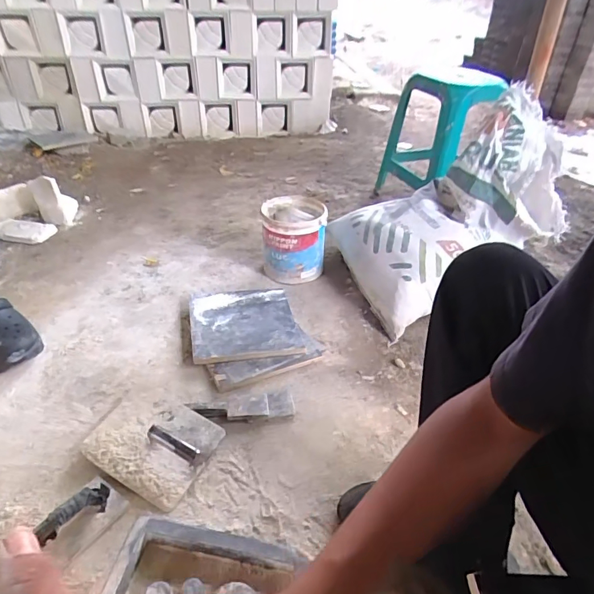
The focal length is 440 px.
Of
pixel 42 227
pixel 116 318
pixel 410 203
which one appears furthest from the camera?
pixel 42 227

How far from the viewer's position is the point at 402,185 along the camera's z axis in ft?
6.21

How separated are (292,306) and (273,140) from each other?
4.558 feet

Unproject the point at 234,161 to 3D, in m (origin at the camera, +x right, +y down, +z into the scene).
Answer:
(-0.267, -0.582, 1.891)

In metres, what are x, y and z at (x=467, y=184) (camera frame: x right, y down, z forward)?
(0.424, -0.278, 1.092)

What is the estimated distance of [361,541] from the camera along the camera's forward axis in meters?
0.35

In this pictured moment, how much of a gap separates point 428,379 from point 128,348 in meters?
0.66

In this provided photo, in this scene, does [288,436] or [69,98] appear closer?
[288,436]

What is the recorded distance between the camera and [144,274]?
3.912ft

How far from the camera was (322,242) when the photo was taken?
3.978 ft

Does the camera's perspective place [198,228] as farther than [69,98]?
No

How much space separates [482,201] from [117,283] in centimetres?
96.1

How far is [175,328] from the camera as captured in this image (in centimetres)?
104.6

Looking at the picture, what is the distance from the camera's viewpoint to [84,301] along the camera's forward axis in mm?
1071

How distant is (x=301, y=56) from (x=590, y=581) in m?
2.47

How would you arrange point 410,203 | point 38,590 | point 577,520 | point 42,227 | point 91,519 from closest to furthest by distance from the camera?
point 38,590 < point 577,520 < point 91,519 < point 410,203 < point 42,227

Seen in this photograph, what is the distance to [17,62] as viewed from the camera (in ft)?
5.59

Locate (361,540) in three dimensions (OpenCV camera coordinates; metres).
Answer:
(0.051, 0.192, 0.347)

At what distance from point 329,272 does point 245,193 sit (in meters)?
0.57

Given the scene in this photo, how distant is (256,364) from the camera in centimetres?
95.7

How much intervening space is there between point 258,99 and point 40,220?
121.4 centimetres

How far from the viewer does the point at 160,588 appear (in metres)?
0.53

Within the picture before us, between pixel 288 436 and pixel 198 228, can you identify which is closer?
pixel 288 436
